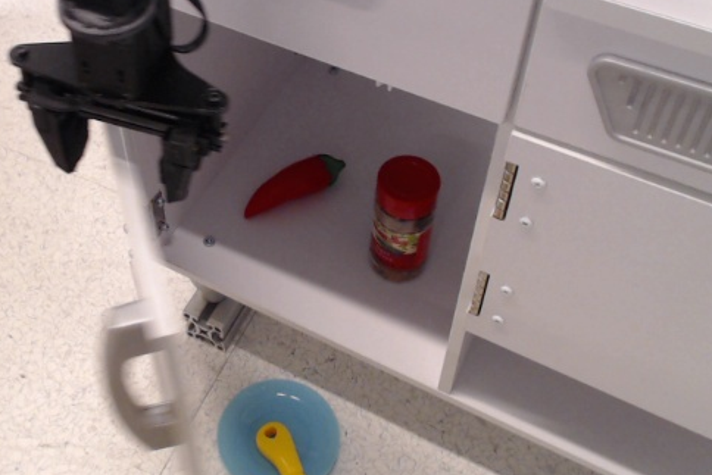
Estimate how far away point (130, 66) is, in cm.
37.5
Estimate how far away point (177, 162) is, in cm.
40.8
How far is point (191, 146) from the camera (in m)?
0.398
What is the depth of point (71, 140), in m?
0.438
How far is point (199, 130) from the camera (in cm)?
40.4
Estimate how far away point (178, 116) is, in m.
0.399
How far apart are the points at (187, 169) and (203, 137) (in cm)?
1.8
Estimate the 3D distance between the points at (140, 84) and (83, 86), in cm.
2.6
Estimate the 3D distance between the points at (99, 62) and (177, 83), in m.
0.038
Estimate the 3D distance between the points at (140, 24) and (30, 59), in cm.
7.4
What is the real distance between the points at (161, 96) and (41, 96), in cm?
5.9
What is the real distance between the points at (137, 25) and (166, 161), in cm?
7.7
